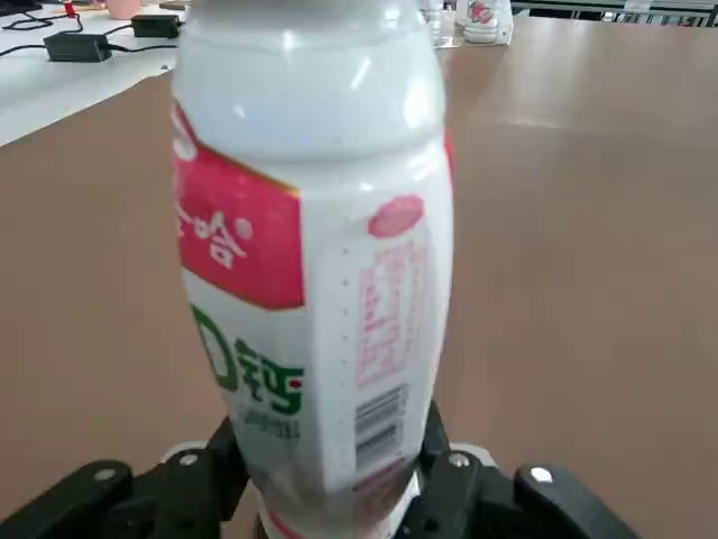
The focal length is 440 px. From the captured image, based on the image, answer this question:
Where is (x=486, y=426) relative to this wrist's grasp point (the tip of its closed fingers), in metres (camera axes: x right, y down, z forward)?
(0.067, 0.020, 0.049)

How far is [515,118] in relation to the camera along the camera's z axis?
51.8 cm

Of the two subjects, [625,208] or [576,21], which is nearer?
[625,208]

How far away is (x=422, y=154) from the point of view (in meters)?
0.068

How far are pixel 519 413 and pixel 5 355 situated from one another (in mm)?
270

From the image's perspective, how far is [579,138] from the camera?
476mm

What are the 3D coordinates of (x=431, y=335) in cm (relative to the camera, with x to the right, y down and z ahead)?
(1.4, 1.2, 9.0)

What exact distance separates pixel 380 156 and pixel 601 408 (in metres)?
0.207

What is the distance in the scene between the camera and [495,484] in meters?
0.099

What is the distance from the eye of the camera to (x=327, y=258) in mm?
67

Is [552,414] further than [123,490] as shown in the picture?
Yes

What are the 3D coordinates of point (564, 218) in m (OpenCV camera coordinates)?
(0.164, -0.046, 0.349)

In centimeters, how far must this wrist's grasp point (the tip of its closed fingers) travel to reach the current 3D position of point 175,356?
12.0

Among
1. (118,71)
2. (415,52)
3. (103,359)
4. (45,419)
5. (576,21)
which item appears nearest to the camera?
(415,52)

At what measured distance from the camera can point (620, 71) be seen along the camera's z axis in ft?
2.260

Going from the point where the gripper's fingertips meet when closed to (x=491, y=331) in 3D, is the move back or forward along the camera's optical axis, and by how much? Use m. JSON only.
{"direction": "forward", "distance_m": 0.096}

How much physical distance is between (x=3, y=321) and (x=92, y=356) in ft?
0.221

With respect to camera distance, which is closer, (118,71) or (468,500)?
(468,500)

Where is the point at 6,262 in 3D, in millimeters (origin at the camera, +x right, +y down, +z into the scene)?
(-240, -9, 292)

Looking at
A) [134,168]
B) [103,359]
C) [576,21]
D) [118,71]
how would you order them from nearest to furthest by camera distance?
[103,359] → [134,168] → [118,71] → [576,21]

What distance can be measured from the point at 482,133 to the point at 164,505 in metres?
0.479

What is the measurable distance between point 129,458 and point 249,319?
0.158 meters

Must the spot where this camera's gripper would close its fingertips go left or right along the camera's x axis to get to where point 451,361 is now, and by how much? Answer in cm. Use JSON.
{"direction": "right", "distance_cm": 5.7}

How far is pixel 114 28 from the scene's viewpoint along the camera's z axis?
0.892 metres

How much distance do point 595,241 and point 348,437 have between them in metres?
0.296

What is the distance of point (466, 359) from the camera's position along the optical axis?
0.774 feet

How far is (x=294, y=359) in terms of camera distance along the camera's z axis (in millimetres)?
78
